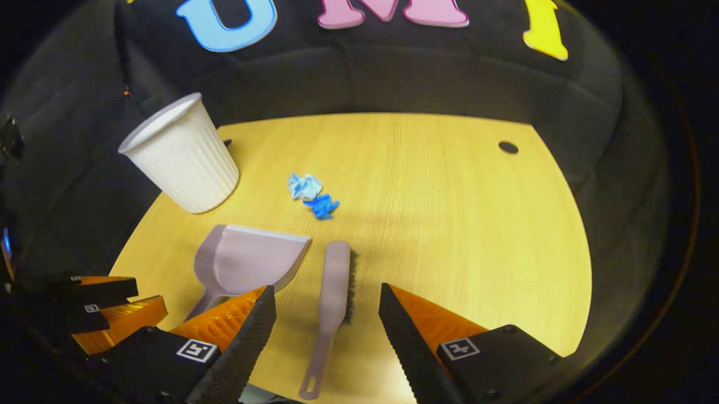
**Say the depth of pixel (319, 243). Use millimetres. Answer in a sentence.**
Relative to the camera, pixel (319, 243) sits at a depth of 383 millimetres.

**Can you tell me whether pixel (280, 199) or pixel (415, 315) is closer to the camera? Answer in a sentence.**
Measured from the camera, the closer of pixel (280, 199) and pixel (415, 315) is pixel (415, 315).

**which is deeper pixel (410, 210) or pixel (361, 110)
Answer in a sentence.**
Of pixel (410, 210) and pixel (361, 110), the one sitting further away is pixel (361, 110).

